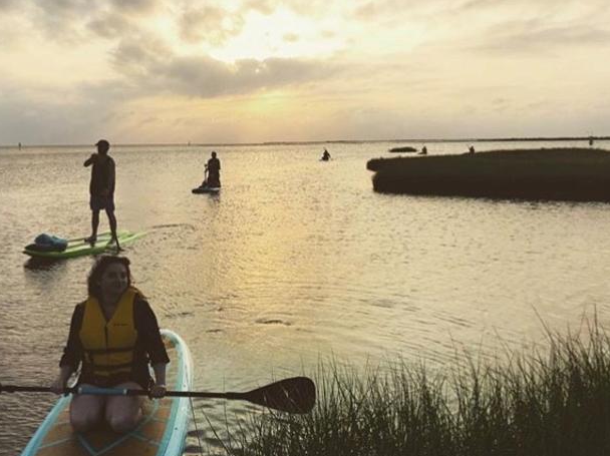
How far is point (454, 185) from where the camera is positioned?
3851 centimetres

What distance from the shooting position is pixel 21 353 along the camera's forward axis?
9.97 meters

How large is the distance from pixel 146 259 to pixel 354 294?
7325 millimetres

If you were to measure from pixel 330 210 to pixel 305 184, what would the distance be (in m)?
23.8

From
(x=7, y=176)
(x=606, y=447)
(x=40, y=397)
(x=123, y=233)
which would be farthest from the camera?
(x=7, y=176)

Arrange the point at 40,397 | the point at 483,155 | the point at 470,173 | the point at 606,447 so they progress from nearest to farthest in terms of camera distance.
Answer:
1. the point at 606,447
2. the point at 40,397
3. the point at 470,173
4. the point at 483,155

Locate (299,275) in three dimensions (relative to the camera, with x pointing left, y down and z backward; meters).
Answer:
(0.15, 1.26, -16.62)

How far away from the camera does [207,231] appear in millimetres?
25103

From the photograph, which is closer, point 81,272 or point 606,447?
point 606,447

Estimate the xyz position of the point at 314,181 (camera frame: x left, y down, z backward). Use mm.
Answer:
(-906, -4506, -60573)

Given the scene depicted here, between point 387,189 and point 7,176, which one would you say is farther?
point 7,176

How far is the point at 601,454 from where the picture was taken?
430 cm

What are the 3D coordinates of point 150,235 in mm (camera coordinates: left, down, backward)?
(5986, 276, -23761)

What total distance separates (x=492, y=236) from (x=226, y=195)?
2529cm

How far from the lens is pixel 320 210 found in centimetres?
3288

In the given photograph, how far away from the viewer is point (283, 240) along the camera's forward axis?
22802 millimetres

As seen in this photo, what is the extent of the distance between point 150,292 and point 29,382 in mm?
5810

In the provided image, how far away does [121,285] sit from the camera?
6012 millimetres

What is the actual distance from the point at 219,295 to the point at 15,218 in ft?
68.0

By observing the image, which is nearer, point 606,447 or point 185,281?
point 606,447

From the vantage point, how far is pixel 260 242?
22.3 meters

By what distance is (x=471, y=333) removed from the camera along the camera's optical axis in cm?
1131

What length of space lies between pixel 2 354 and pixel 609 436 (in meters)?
8.95
